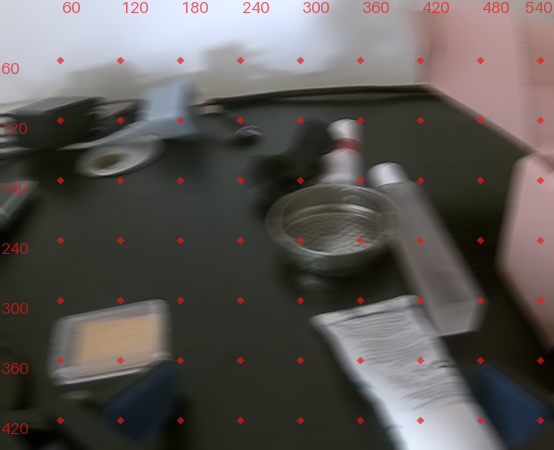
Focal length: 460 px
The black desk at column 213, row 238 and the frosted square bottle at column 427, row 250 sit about 10.2 cm from each other.
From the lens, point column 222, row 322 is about 18.0 cm away.
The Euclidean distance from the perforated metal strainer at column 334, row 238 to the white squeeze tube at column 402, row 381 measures 9.1 cm.
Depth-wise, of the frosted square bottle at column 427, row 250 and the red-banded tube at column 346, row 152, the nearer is the frosted square bottle.
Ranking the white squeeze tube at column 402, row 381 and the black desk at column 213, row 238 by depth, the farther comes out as the black desk.
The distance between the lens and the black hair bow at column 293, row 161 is 22.7 cm.
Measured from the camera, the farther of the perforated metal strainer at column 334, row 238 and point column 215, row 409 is the perforated metal strainer at column 334, row 238.
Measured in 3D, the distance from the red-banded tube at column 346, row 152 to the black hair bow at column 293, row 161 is 4.2 cm.
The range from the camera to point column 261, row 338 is 17.2 cm.
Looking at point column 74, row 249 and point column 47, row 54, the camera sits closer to point column 74, row 249.
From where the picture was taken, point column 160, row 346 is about 16.8 cm away.
